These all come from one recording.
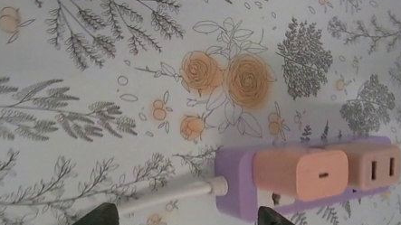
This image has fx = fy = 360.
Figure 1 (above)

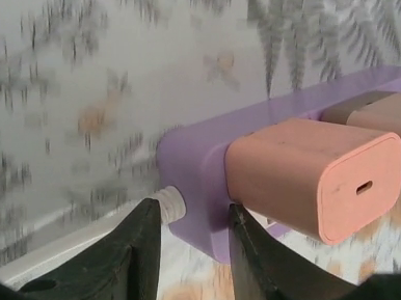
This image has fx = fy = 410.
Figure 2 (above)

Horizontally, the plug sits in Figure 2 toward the right.
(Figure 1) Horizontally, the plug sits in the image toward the right.
